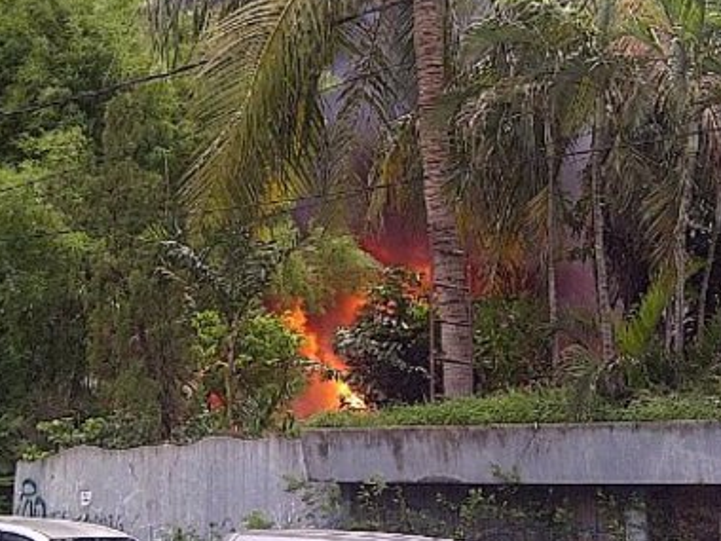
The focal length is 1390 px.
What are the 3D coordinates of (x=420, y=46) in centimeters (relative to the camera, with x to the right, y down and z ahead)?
(64, -241, 1497)

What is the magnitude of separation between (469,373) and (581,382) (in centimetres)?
271

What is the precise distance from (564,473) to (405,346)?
6.55 meters

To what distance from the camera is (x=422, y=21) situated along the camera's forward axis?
14.9 m

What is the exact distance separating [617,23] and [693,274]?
259 cm

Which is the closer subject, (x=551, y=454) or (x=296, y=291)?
(x=551, y=454)

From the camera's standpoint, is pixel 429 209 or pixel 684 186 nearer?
pixel 684 186

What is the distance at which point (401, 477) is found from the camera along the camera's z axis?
509 inches

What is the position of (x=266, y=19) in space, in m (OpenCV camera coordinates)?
(-0.97, -2.60, 14.37)

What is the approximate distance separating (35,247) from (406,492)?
6624 millimetres

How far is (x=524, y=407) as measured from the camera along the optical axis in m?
12.4

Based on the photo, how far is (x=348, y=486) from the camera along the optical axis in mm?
13566

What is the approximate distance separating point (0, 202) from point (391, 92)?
16.3 ft

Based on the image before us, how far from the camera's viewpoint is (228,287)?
16707 mm

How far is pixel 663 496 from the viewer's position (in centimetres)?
1163

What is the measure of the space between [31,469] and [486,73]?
761 cm

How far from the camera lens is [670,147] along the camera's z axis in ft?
43.4

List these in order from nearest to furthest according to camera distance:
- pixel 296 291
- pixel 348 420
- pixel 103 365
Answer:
1. pixel 348 420
2. pixel 103 365
3. pixel 296 291

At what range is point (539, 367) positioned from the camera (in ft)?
53.3

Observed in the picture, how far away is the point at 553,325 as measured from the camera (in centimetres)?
1497

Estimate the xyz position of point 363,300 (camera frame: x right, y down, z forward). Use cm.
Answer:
(4, 46, 2092)

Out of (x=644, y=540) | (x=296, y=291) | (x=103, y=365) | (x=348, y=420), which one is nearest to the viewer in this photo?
(x=644, y=540)
